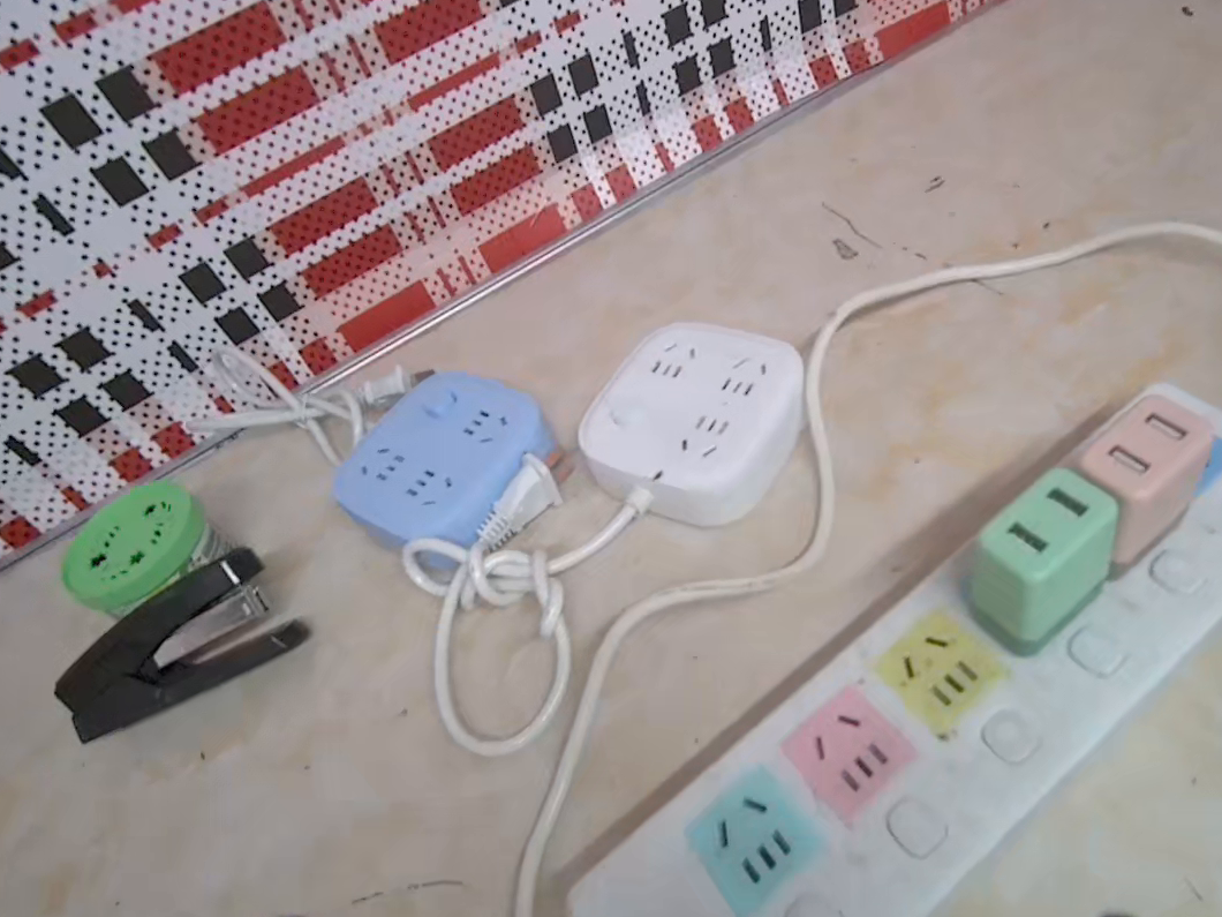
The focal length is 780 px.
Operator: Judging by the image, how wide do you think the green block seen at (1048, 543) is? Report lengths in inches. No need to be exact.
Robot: 2 inches
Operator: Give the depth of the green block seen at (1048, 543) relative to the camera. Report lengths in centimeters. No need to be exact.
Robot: 24 centimeters
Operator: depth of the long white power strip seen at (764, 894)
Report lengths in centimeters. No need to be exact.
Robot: 24 centimeters
